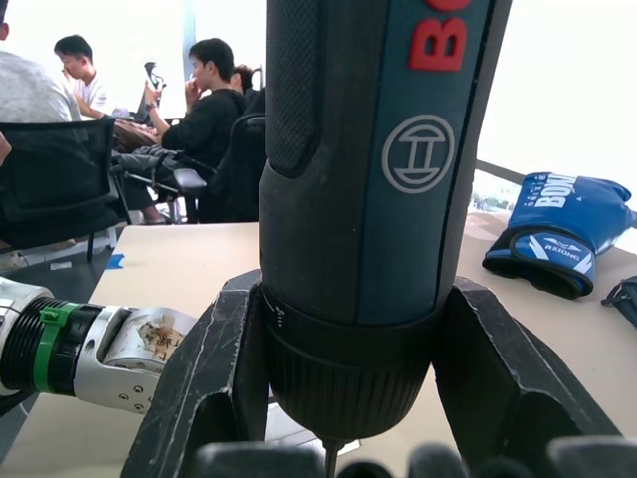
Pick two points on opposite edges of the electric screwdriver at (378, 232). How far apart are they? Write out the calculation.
Actual span ≈ 3.6 cm
Endpoints: (260, 228), (461, 236)
Span in pixels = √((461 − 260)² + (236 − 228)²) = 201 px
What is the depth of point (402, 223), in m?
0.061
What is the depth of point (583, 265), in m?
0.498
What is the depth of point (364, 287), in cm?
6.4
